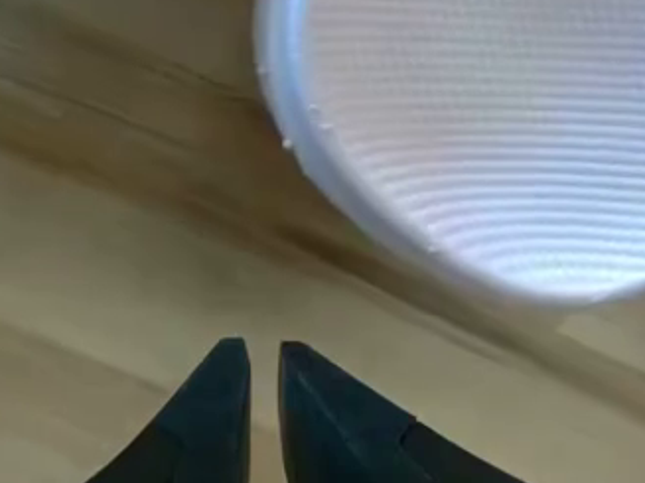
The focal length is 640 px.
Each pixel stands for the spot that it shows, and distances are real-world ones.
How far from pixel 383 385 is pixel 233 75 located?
66 mm

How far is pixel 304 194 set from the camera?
113 mm

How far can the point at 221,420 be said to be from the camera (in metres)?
0.073

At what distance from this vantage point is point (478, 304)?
0.125m

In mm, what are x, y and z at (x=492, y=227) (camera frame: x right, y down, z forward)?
(22, -2, 88)

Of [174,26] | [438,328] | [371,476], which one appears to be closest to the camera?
[371,476]

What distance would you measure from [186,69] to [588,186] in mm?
61

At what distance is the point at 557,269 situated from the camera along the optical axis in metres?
0.092

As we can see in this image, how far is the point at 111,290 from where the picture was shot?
11.5cm

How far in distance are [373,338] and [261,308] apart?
2.2 cm

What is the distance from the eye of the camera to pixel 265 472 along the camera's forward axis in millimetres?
134

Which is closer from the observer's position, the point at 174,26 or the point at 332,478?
the point at 332,478

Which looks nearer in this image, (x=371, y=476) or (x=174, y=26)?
(x=371, y=476)

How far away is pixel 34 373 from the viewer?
119 millimetres

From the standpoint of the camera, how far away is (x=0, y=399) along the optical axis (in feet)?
0.393

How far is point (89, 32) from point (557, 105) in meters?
0.069

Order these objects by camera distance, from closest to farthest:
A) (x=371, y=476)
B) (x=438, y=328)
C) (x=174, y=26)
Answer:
(x=371, y=476) < (x=174, y=26) < (x=438, y=328)

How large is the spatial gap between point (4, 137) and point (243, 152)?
0.134 feet

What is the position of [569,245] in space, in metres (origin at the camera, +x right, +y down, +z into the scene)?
(0.032, 0.001, 0.092)

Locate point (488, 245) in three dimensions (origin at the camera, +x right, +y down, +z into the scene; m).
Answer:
(0.021, 0.001, 0.088)

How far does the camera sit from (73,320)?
0.116 metres

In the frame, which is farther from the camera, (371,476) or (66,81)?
(66,81)

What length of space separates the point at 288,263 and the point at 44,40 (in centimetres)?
5.6
